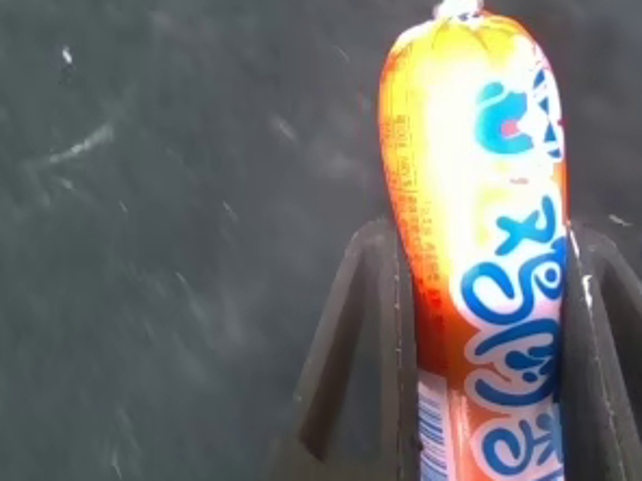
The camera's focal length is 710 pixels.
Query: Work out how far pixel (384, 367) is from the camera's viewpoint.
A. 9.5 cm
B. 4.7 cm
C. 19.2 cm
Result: A
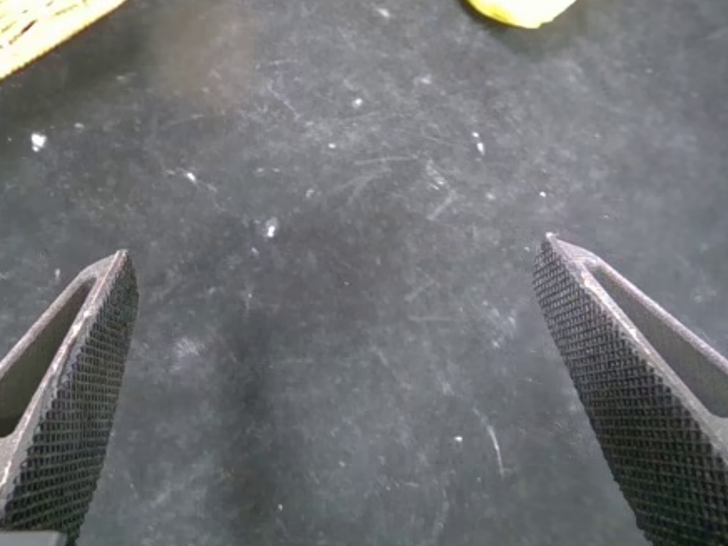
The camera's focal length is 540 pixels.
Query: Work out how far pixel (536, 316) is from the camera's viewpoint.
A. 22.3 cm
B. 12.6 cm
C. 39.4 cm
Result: A
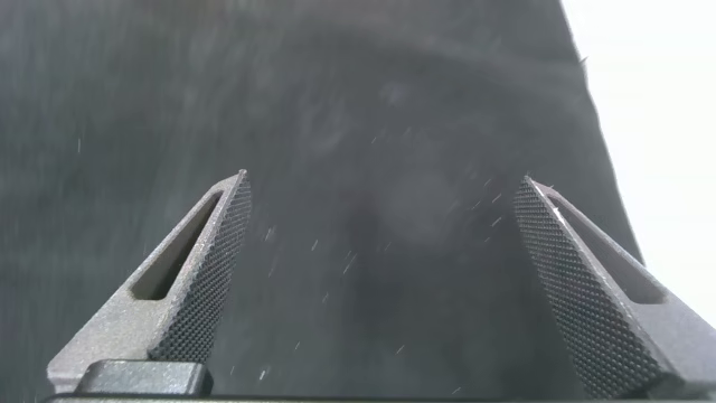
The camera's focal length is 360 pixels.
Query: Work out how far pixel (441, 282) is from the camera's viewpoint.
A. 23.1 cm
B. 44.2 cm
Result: A
